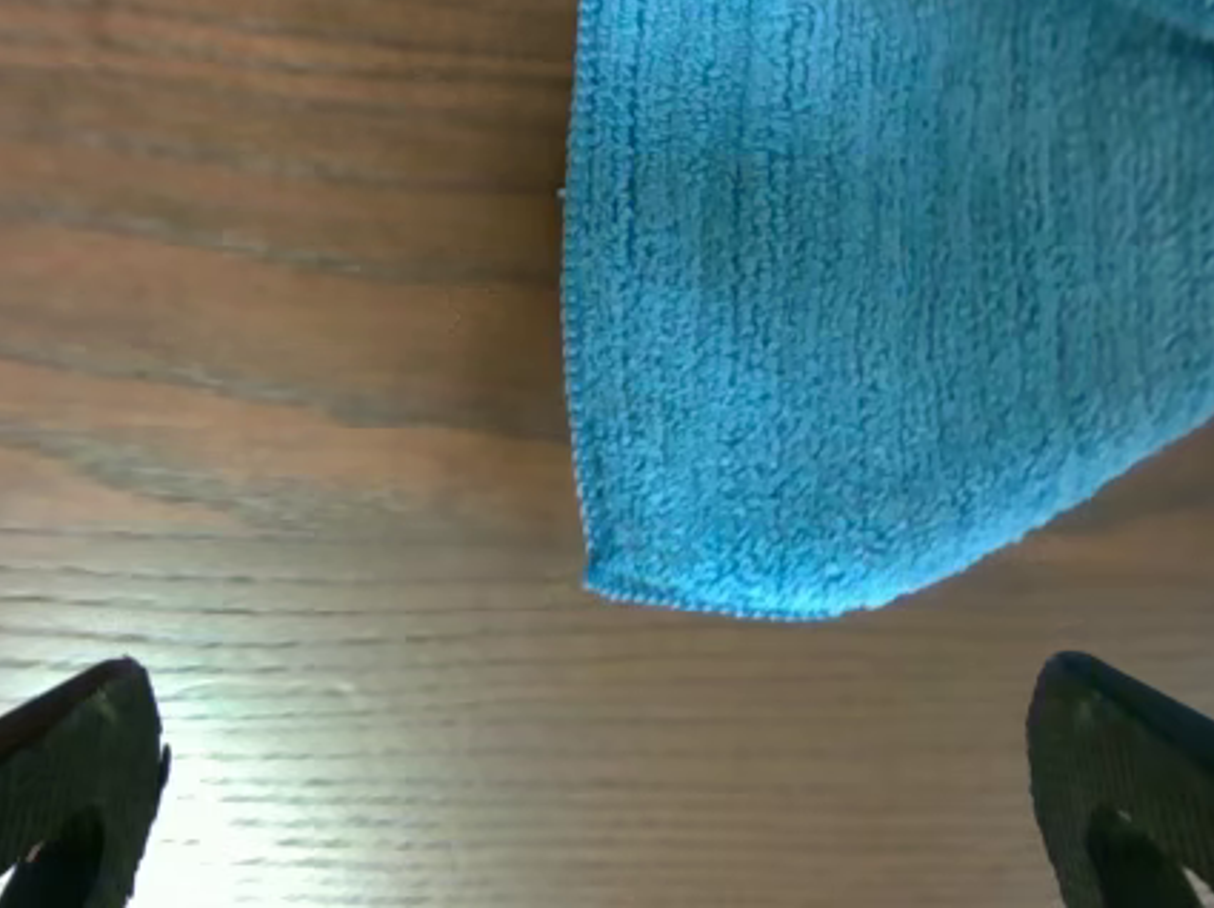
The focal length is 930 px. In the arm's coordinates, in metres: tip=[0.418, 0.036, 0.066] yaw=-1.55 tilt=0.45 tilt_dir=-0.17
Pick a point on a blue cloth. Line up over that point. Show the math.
Blue cloth: pixel (1029, 138)
Where the gripper would land: (543, 583)
Gap right in the image ≈ 0.087 m
Gap up in the image ≈ 0.082 m
Image right, in the arm's axes = (cos(yaw), sin(yaw)) = (cos(-1.55), sin(-1.55)) = (0.021, -1.000)
Image up, in the arm's axes = (-sin(yaw), cos(yaw)) = (1.000, 0.021)
Move = gap right × image right + gap up × image up = 0.087 × (0.021, -1.000) + 0.082 × (1.000, 0.021) = (0.084, -0.085) m
Goal = tip + move = (0.418, 0.036) + (0.084, -0.085) = (0.502, -0.049) m
Length of the move = √(0.084² + (-0.085)²) = 0.120 m
Lined up before the move (within 0.02 m)? 0.120 ≥ 0.02, so no
